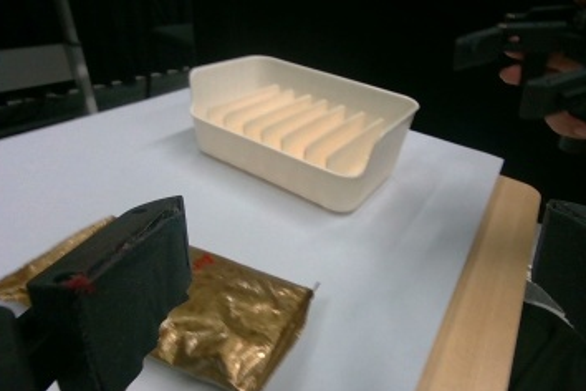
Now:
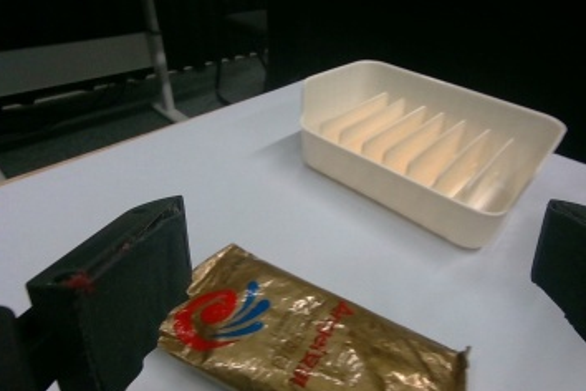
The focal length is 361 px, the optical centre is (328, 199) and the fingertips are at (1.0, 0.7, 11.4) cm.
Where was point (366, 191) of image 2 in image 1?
[253, 169]
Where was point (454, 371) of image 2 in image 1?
[300, 302]
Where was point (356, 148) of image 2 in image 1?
[239, 129]
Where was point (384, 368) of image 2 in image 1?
[233, 300]
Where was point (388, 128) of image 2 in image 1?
[269, 113]
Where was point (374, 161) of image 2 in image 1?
[253, 139]
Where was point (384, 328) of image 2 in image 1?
[241, 272]
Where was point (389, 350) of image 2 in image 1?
[241, 287]
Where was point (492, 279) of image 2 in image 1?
[358, 235]
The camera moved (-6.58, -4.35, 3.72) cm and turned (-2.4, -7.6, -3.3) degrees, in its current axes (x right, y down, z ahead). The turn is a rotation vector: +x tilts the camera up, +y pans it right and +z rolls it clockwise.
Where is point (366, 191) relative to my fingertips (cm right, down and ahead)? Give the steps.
In image 1: (253, 169)
Lens distortion: small
With the camera's turn undone = (253, 169) rotated by (2.4, 7.6, 3.3) degrees = (304, 152)
Disparity in x = 304 - 366 = -62 px
Pixels from centre = 304 - 328 = -24 px
Depth = (focal length × move right - pixels from centre × move ahead) / disparity = (361 × (-6.58) - (-24) × 3.72) / (-62) = (-2375.38 - (-89.28)) / (-62) = -2286.1 / (-62) = 36.9 cm
Right of the camera = (x - centre x) × depth / focal length = (366 - 328) × 36.9 / 361 = 3.9 cm
Down from the camera = (y - centre y) × depth / focal length = (191 - 199) × 36.9 / 361 = -0.8 cm
From the fingertips = (right, down, depth) - fingertips = (3.9, -0.8, 36.9) - (1.0, 0.7, 11.4) = (2.9, -1.5, 25.5) cm
Would the fingertips close on that exact spot? no
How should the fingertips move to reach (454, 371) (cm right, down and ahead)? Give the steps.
In image 1: (300, 302)
Lens distortion: small
With the camera's turn undone = (300, 302) rotated by (2.4, 7.6, 3.3) degrees = (343, 285)
Disparity in x = 343 - 454 = -111 px
Pixels from centre = 343 - 328 = 15 px
Depth = (focal length × move right - pixels from centre × move ahead) / disparity = (361 × (-6.58) - 15 × 3.72) / (-111) = (-2375.38 - 55.8) / (-111) = -2431.18 / (-111) = 21.9 cm
Right of the camera ≈ 7.8 cm
Down from the camera ≈ 10.6 cm
From the fingertips = (right, down, depth) - fingertips = (7.8, 10.6, 21.9) - (1.0, 0.7, 11.4) = (6.8, 9.9, 10.5) cm
Would the fingertips close on that exact spot? no
